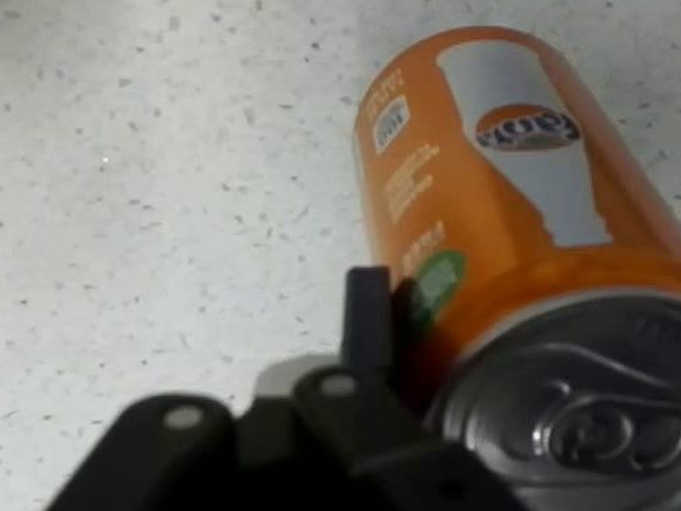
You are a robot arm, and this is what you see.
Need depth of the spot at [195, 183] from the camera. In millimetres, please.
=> Looks like 270 millimetres.
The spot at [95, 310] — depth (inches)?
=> It's roughly 11.4 inches from the lens.
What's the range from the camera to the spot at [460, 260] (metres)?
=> I'd say 0.152 metres.
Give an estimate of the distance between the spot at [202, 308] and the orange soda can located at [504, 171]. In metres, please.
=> approx 0.149 metres
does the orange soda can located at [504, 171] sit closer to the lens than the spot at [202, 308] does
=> Yes
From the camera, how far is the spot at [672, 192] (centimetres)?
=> That's 29.1 centimetres.
